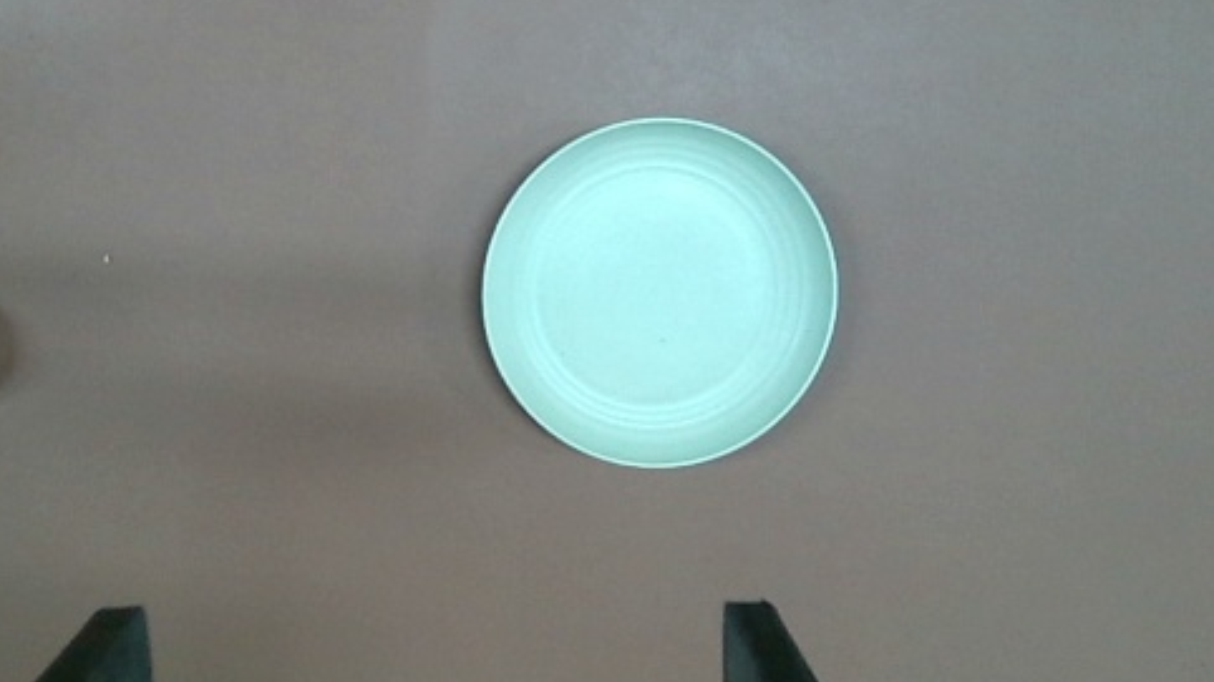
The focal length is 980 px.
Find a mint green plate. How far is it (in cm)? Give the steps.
Location: (661, 265)
Edge pixels: (484, 293), (834, 293)
Apparent size = 834 - 484 = 350 px
Actual size ≈ 22.4 cm
Depth = focal length · actual size / apparent size = 980 · 22.4 / 350 = 62.7 cm
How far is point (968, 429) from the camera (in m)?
0.65
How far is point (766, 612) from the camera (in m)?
0.14
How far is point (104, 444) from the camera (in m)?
0.67
